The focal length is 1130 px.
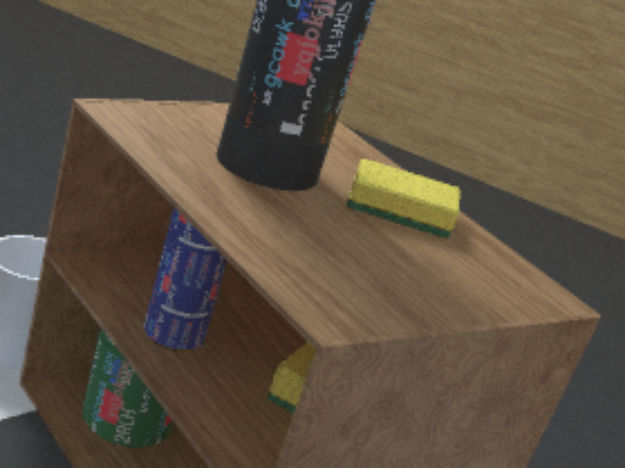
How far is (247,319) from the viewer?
1024 millimetres

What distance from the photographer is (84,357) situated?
3.664 feet

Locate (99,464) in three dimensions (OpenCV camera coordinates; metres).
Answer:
(-0.195, 0.211, 1.009)

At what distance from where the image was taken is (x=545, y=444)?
2578mm

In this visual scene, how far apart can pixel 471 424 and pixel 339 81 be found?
0.922ft

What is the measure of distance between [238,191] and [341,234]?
0.291 feet

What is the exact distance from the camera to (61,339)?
42.86 inches

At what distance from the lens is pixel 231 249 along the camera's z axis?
2.612 ft

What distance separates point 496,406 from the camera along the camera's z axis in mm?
855

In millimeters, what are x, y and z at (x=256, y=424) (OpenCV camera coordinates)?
(-43, 149, 877)

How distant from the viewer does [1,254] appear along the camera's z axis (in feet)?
3.662

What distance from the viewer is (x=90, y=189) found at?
1021 millimetres

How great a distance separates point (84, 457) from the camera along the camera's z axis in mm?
1011

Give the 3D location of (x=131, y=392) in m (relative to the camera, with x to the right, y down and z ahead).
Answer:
(-0.165, 0.144, 1.011)
